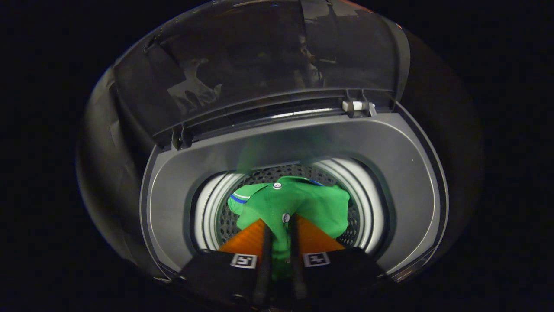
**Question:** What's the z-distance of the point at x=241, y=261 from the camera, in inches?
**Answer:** approx. 2.5 in

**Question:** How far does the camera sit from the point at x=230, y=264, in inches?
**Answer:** approx. 2.3 in

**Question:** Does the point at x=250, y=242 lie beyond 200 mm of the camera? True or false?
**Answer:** false

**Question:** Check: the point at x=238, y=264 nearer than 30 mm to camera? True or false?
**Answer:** false

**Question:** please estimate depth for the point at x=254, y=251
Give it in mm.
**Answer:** approx. 79 mm

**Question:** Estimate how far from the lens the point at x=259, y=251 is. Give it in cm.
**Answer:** approx. 8.0 cm

